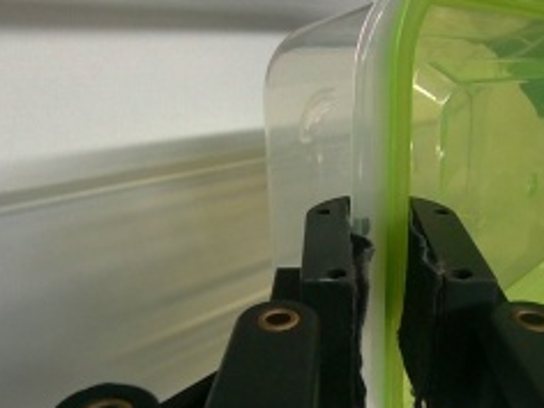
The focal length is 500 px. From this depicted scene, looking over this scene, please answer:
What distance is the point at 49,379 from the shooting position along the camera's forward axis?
17.2 cm

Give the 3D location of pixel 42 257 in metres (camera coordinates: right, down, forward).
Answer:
(-0.084, 0.020, 0.193)

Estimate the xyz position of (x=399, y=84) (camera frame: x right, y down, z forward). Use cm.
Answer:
(2.4, -2.2, 9.1)

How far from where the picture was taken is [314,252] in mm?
85

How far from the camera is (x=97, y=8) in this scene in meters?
0.254

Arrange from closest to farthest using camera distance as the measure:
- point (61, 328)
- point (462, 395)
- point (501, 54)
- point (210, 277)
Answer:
point (462, 395) < point (501, 54) < point (61, 328) < point (210, 277)

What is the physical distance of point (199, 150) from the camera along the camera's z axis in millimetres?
237

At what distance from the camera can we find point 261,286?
0.228m

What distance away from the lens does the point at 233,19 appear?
299 mm

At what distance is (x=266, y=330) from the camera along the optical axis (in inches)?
2.62

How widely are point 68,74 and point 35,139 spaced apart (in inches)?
1.49

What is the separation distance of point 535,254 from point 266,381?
15.2 centimetres

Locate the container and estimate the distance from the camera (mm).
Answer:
(508, 123), 167 mm

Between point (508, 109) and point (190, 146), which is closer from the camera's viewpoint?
point (508, 109)

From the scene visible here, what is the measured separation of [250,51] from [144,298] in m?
0.158

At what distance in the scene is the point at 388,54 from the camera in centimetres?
9.0

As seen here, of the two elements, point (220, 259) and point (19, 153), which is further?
point (220, 259)

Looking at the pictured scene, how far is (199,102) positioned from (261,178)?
49mm
